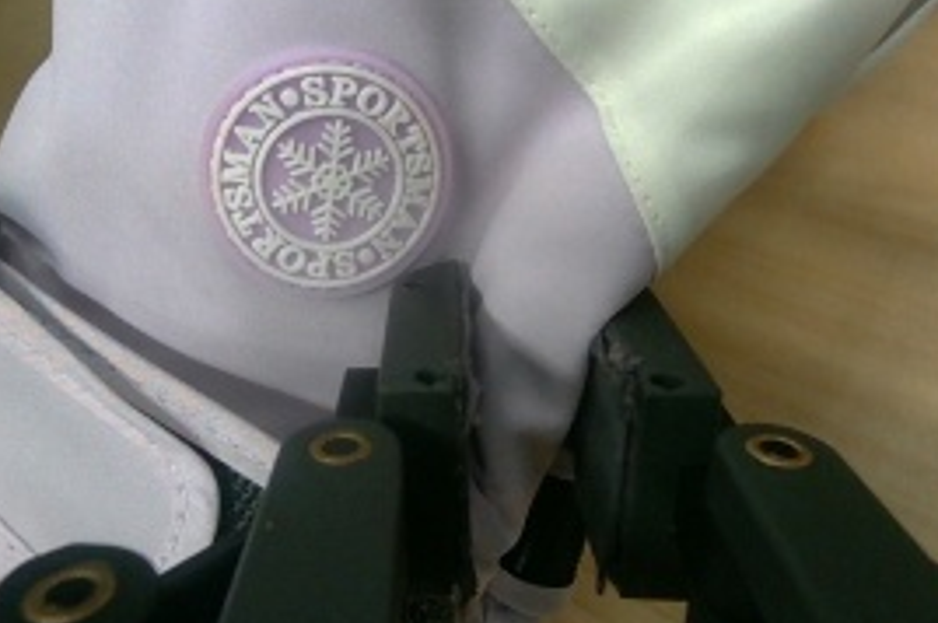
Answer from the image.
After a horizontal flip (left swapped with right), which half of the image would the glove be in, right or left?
Right
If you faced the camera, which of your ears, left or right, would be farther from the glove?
Left
